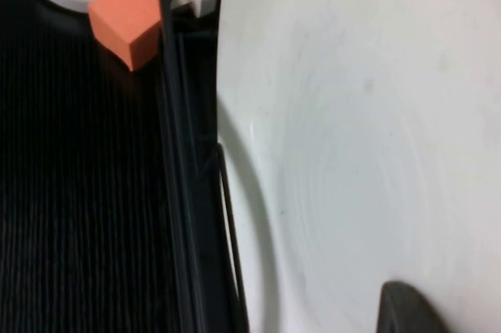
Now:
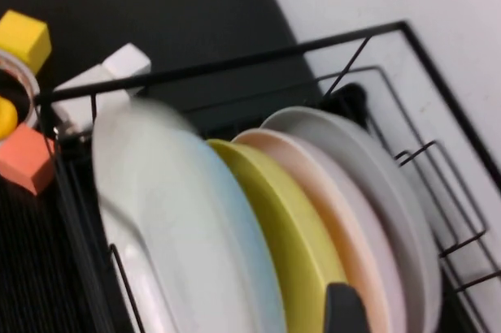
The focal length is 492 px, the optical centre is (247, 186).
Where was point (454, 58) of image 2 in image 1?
out of view
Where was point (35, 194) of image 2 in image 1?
[131, 69]
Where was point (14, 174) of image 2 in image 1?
[110, 36]
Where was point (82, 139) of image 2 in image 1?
[198, 13]
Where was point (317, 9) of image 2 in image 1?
out of view
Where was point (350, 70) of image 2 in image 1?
out of view
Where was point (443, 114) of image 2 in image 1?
out of view
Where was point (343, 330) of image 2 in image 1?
on the gripper
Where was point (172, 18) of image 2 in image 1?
out of view
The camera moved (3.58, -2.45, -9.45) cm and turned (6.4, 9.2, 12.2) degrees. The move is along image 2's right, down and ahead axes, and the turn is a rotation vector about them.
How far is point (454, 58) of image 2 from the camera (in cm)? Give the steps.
In image 1: out of view, so can't triangulate
Depth ≈ 39.8 cm
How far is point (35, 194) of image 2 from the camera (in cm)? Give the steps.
In image 1: (131, 69)
Lens distortion: small
With the camera's turn undone = (131, 69) rotated by (-6.4, -9.2, -12.2) degrees = (29, 157)
Parallax in y = 157 - 194 = -37 px
Pixels from centre = 157 - 186 = -29 px
Depth = (focal length × move down - pixels from centre × move ahead) / parallax = (492 × (-2.45) - (-29) × (-9.45)) / (-37) = (-1205.4 - 274.05) / (-37) = -1479.45 / (-37) = 40.0 cm
